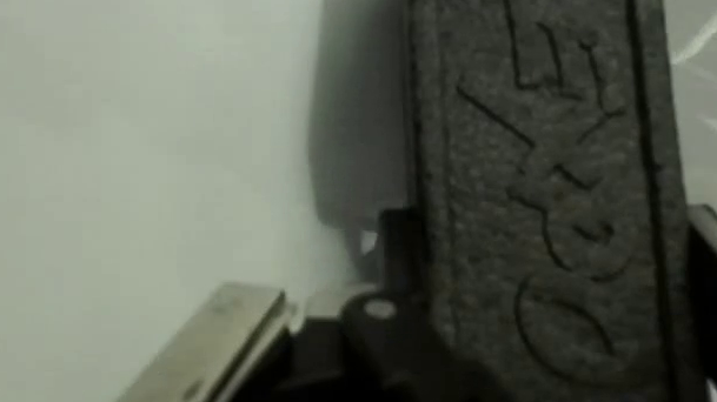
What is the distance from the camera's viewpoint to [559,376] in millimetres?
152

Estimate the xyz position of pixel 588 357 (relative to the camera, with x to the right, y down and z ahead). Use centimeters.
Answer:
(4.1, 2.8, 15.2)

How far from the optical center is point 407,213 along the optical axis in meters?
0.156

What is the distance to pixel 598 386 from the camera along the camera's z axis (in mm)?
151

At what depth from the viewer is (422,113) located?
159 mm

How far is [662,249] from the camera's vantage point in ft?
0.502

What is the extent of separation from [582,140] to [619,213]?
0.049 ft

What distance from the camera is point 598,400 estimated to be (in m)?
0.151

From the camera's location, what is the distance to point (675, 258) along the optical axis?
153 millimetres

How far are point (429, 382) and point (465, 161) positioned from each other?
0.215 feet

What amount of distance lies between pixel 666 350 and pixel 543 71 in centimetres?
5.5

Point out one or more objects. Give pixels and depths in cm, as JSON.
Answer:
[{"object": "black eraser", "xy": [538, 46], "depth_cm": 16.1}]

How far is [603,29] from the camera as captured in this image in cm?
16.2

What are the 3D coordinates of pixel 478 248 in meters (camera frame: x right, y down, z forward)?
(0.022, 0.009, 0.155)
